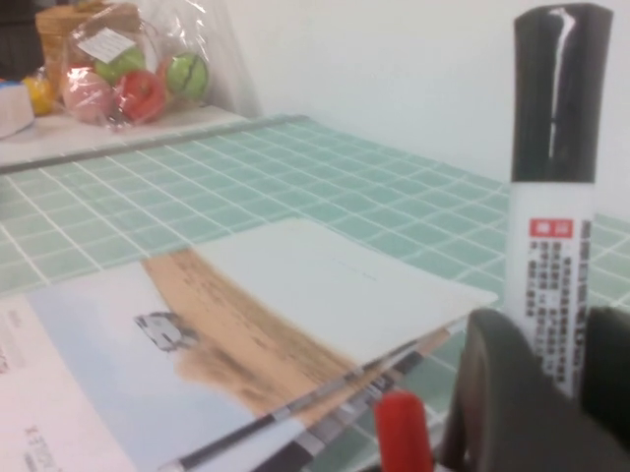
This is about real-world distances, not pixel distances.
Q1. I'm wondering how far pixel x=459, y=42 is from pixel x=475, y=49.
A1. 0.024 m

Q2. I want to know how far pixel x=596, y=238 is from the camera.
A2. 0.569 m

Q3. Find the distance between pixel x=346, y=109 and the camera.
A3. 0.857 m

Q4. So how far away from us is pixel x=475, y=49 in this picture?
A4. 0.673 m

Q5. For pixel x=581, y=337 and pixel x=459, y=42, whose distance to the camera is larger?
A5. Pixel x=459, y=42

Q6. Is it the case that pixel x=157, y=19 lies farther from the camera than pixel x=548, y=447? True or false?
A6. True

